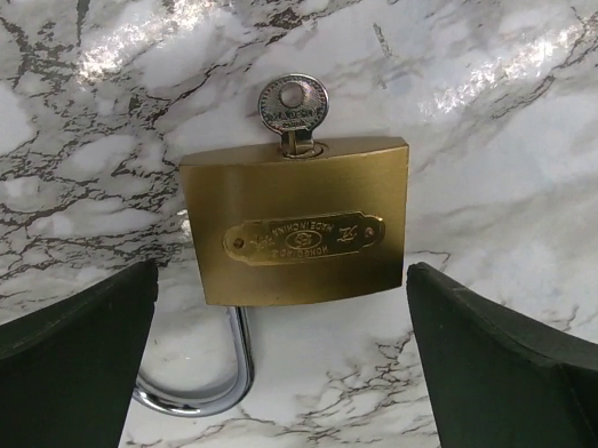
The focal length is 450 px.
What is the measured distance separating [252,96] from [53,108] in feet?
0.190

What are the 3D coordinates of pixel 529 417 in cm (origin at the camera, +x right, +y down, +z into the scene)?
(3.7, 3.1, 7.2)

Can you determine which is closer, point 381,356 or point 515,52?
point 515,52

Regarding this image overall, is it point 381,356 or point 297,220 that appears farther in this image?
point 381,356

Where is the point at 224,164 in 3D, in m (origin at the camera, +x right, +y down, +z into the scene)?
(-0.021, -0.017, 0.126)

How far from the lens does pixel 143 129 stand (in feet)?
0.439

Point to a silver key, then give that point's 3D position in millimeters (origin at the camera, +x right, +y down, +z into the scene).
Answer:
[293,110], at (-2, -32, 126)

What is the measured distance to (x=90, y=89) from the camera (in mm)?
127

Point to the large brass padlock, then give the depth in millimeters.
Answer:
[294,225], 133 millimeters

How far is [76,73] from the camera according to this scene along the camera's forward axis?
125 millimetres

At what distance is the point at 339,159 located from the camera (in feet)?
0.412

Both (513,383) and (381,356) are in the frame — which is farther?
(381,356)

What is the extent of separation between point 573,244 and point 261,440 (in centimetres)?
15.5

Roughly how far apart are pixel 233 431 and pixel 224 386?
0.092ft

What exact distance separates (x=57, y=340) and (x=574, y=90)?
15.8 cm

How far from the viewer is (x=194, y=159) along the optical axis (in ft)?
0.429

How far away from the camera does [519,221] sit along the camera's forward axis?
15.9 cm

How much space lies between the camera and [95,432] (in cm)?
10.8

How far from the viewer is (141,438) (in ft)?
0.644
